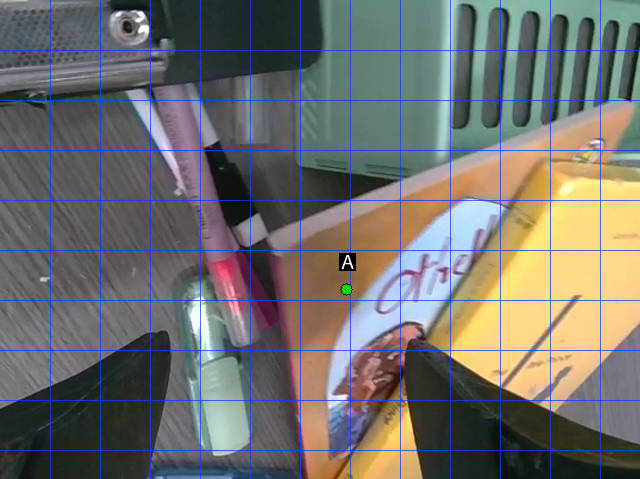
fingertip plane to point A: 0.9 inches
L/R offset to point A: right 0.8 inches
